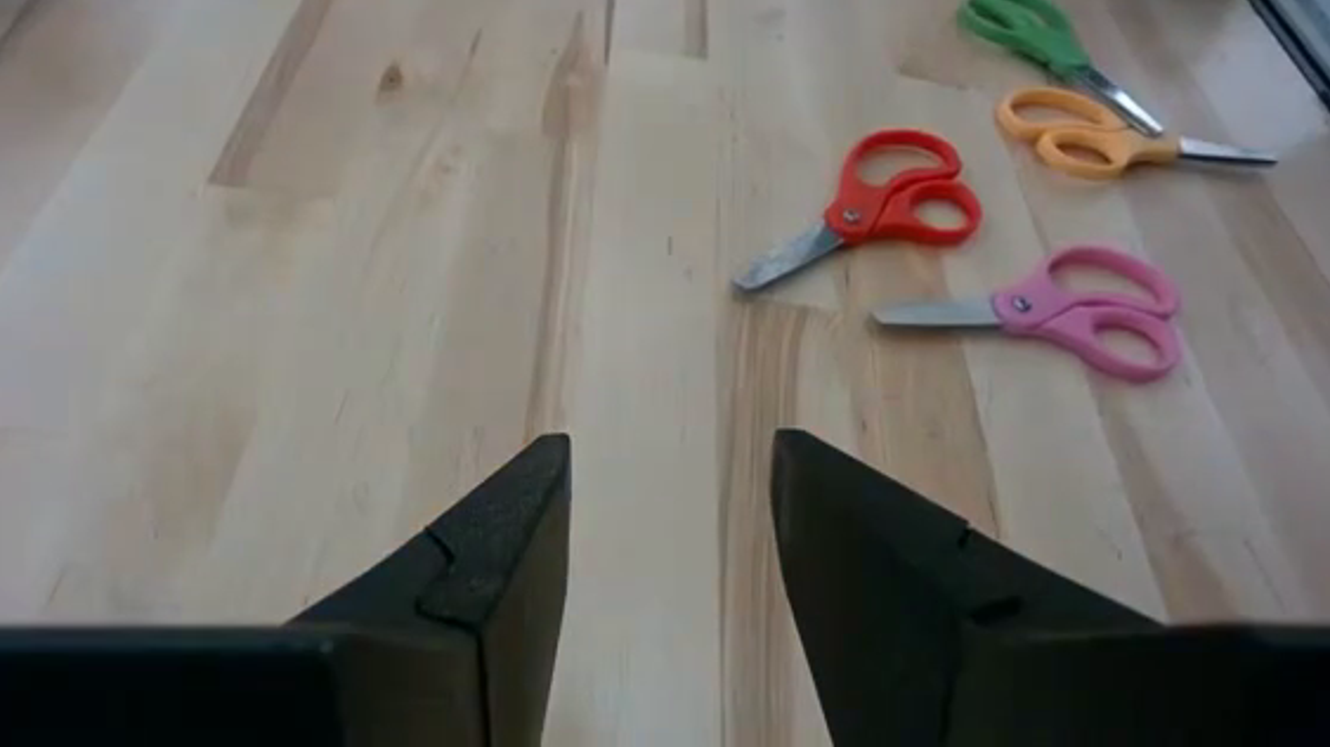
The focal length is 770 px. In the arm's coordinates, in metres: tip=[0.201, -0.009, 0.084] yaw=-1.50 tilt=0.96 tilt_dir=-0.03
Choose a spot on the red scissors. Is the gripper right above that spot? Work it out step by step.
Red scissors: pixel (872, 211)
Spot straight below the gripper: (595, 630)
Offset right in the image: about 0.102 m
Offset up in the image: about 0.147 m
Image right, in the arm's axes = (cos(yaw), sin(yaw)) = (cos(-1.50), sin(-1.50)) = (0.071, -0.997)
Image up, in the arm's axes = (-sin(yaw), cos(yaw)) = (0.997, 0.071)
Move = offset right * image right + offset up * image up = 0.102 * (0.071, -0.997) + 0.147 * (0.997, 0.071) = (0.154, -0.091) m
Target = tip + move = (0.201, -0.009) + (0.154, -0.091) = (0.355, -0.100) m
Distance to move = sqrt(0.154^2 + (-0.091)^2) = 0.179 m
Lined up (within 0.02 m)? 0.179 >= 0.02, so no
